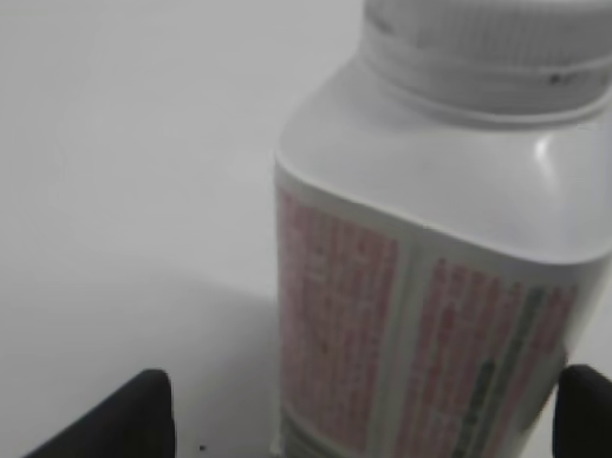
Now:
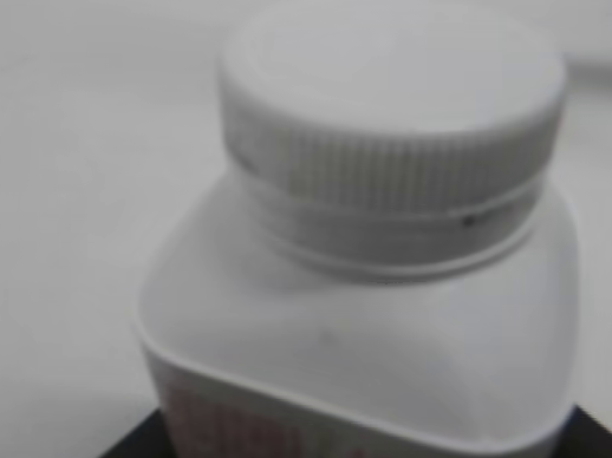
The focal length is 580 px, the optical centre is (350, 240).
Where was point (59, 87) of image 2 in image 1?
[199, 29]
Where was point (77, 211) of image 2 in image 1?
[221, 136]
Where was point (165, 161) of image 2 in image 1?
[296, 102]
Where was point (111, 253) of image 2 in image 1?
[251, 173]
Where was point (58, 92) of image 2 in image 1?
[198, 33]
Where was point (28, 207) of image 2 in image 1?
[180, 127]
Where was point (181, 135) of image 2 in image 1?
[308, 81]
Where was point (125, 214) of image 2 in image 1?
[262, 142]
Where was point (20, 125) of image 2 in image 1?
[168, 58]
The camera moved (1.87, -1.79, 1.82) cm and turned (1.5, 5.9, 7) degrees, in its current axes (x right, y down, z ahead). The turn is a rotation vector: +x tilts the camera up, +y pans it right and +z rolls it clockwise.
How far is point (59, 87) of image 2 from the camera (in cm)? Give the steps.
Match in image 1: (199, 29)
Lens distortion: small
Without the rotation = (199, 29) rotated by (-1.5, -5.9, -7) degrees = (110, 63)
Disparity in x = 110 - 59 = 51 px
Pixels from centre = 110 - 350 = -240 px
Depth = (focal length * move right - pixels from centre * move ahead) / disparity = (580 * 1.87 - (-240) * 1.82) / 51 = (1084.6 - (-436.8)) / 51 = 1521.4 / 51 = 29.8 cm
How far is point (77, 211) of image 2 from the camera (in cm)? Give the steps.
Match in image 1: (221, 136)
Lens distortion: small
Without the rotation = (221, 136) rotated by (-1.5, -5.9, -7) degrees = (146, 169)
Disparity in x = 146 - 77 = 69 px
Pixels from centre = 146 - 350 = -204 px
Depth = (focal length * move right - pixels from centre * move ahead) / disparity = (580 * 1.87 - (-204) * 1.82) / 69 = (1084.6 - (-371.28)) / 69 = 1455.88 / 69 = 21.1 cm
